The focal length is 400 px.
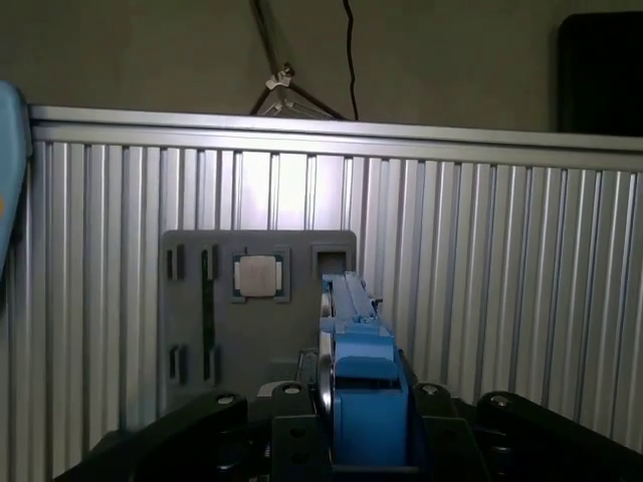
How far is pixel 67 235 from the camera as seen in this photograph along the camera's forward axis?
0.422 m

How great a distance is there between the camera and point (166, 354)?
411 millimetres

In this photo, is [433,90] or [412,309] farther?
[433,90]

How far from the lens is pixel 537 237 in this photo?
43.7 cm

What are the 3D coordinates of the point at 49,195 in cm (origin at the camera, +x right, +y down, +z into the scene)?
(-29.1, -5.4, 42.0)

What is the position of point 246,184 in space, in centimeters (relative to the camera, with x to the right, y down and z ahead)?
(-8.0, -6.6, 42.2)

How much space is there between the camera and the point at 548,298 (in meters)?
0.441

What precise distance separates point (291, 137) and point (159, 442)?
37.0 centimetres

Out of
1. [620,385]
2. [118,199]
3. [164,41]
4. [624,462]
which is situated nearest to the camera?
[624,462]

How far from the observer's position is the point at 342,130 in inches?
16.50

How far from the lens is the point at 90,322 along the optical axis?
0.427 metres

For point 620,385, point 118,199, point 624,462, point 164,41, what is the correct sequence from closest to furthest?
point 624,462 → point 118,199 → point 620,385 → point 164,41

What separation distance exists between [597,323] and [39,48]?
1.496m

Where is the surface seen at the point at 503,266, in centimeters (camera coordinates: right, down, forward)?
(20.2, 2.3, 43.9)

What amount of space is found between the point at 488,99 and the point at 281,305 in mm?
1071

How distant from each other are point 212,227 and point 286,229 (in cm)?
7.9

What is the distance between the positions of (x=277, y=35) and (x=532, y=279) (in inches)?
40.66

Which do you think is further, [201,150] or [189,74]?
[189,74]

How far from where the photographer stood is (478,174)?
43.1cm

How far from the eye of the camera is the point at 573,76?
1.118 metres

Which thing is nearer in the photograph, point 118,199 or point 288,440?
point 288,440

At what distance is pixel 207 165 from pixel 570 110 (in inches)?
44.60

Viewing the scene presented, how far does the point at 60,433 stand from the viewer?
436 mm
